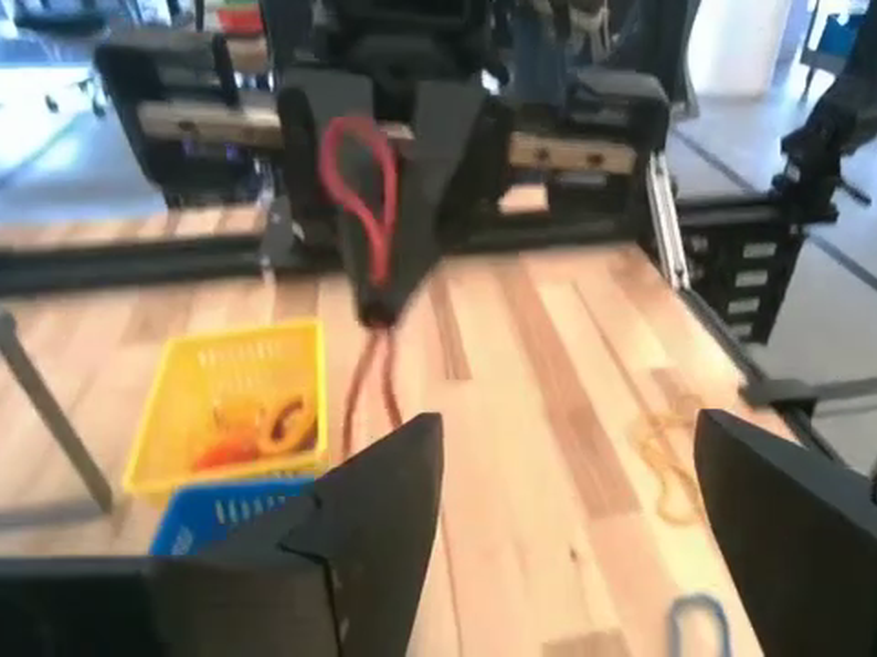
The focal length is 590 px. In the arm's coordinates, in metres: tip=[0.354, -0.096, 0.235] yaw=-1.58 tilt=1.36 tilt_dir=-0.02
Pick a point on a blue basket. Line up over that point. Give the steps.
Blue basket: pixel (212, 508)
Going straight down, the gripper lands: below the picture
Gap right in the picture ≈ -0.184 m
Gap up in the picture ≈ 0.148 m
Picture right, in the arm's axes = (cos(yaw), sin(yaw)) = (cos(-1.58), sin(-1.58)) = (-0.009, -1.000)
Picture up, in the arm's axes = (-sin(yaw), cos(yaw)) = (1.000, -0.009)
Move = gap right × picture right + gap up × picture up = -0.184 × (-0.009, -1.000) + 0.148 × (1.000, -0.009) = (0.150, 0.183) m
Target = tip + move = (0.354, -0.096) + (0.150, 0.183) = (0.504, 0.087) m
Length of the move = √(0.150² + 0.183²) = 0.237 m
Lined up already (within 0.02 m)? 0.237 ≥ 0.02, so no
